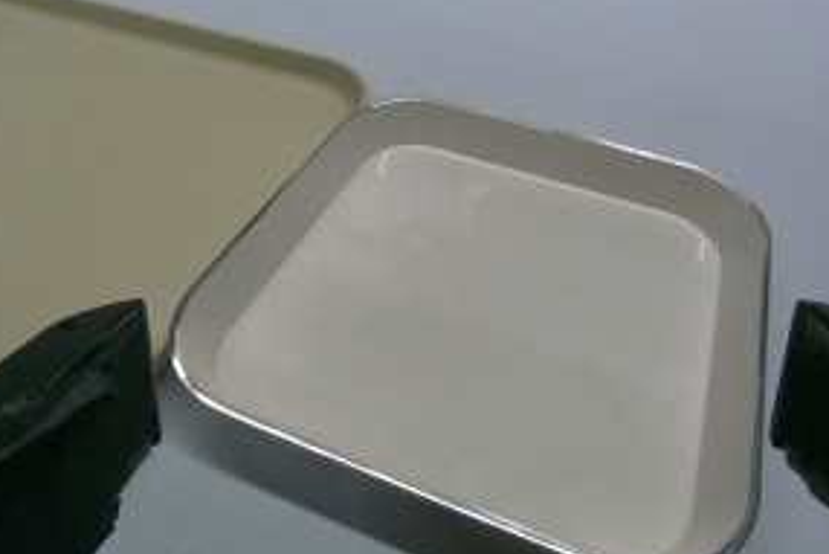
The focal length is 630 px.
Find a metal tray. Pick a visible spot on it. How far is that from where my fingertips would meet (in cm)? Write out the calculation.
Where the fingertips would meet: pixel (457, 320), depth ≈ 11.2 cm
Metal tray: pixel (471, 320), depth ≈ 19.7 cm
Ahead = object depth − fingertip depth = 19.7 − 11.2 = 8.5 cm
Right of the fingertips ≈ 1.1 cm
Down from the fingertips ≈ 0.5 cm
Total distance = √(ahead² + right² + down²) = √(8.5² + 1.1² + 0.5²) = 8.6 cm
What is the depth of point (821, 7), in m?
0.344
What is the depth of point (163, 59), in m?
0.291
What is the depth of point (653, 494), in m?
0.162
